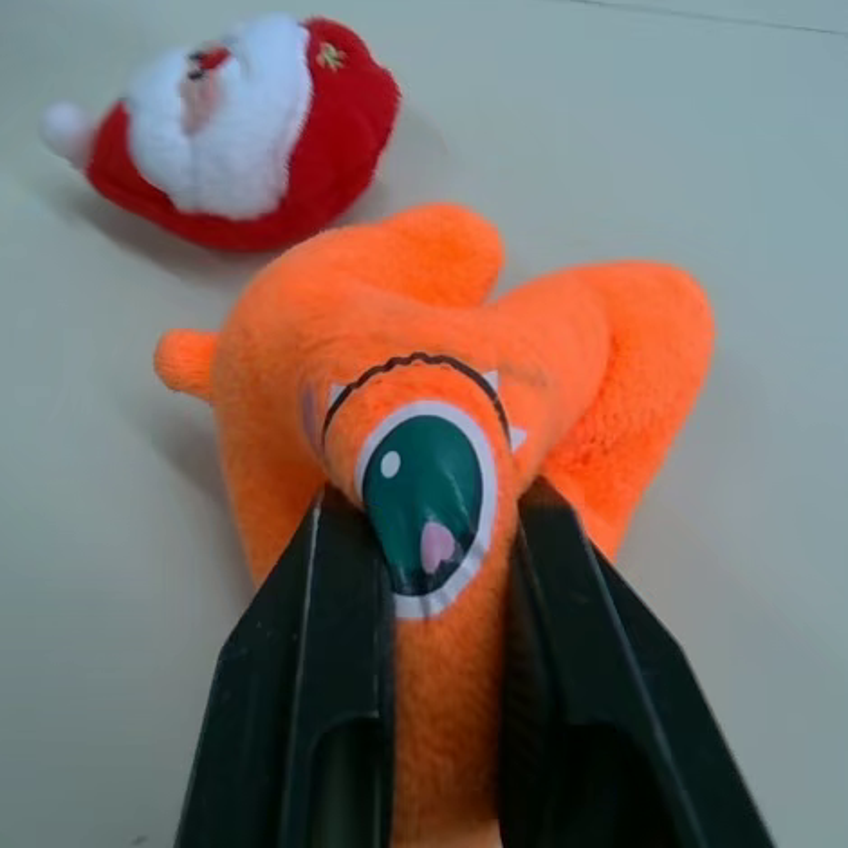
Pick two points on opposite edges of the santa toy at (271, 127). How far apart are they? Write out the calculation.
True span ≈ 8.3 cm
Edges: (115, 201), (388, 73)
Span in the image = √((388 - 115)² + (201 - 73)²) = 302 px
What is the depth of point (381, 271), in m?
0.128
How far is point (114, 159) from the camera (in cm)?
19.0
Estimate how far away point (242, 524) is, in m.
0.121
